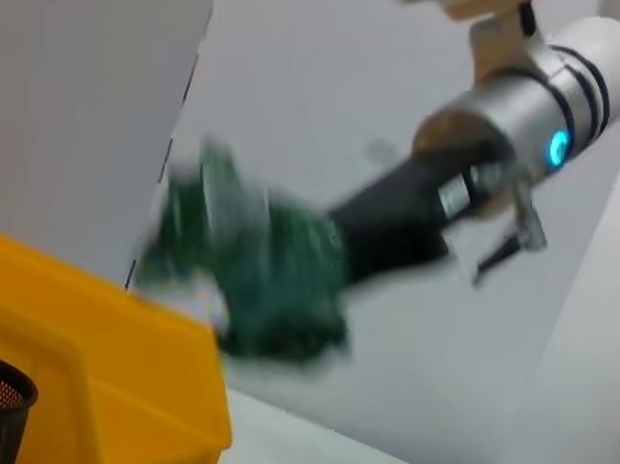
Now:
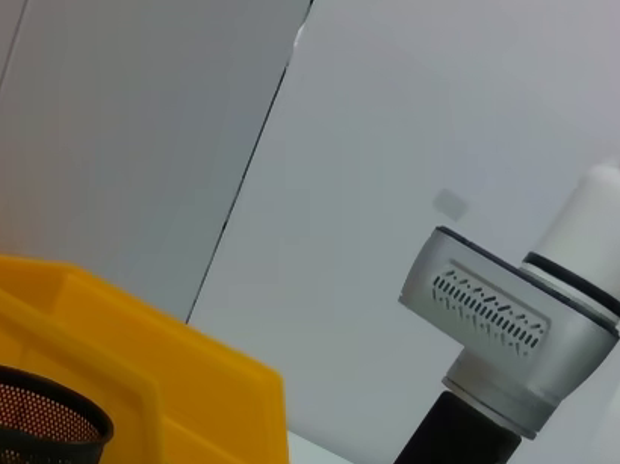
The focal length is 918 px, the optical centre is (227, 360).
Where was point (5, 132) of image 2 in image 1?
out of view
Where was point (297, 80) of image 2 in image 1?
[220, 33]
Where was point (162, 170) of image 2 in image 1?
[86, 130]
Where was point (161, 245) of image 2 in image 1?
[91, 209]
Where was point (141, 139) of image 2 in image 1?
[60, 100]
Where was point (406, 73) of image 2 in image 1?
[329, 19]
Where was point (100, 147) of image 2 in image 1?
[16, 109]
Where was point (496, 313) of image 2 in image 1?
moved
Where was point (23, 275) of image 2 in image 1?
out of view
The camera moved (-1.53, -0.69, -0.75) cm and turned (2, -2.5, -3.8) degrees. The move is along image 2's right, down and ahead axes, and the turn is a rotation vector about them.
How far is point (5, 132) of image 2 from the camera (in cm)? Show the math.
In image 1: out of view, so can't triangulate
Depth ≈ 55.8 cm
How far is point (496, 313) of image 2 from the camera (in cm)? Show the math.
In image 1: it moved, so can't triangulate
Depth ≈ 46.5 cm
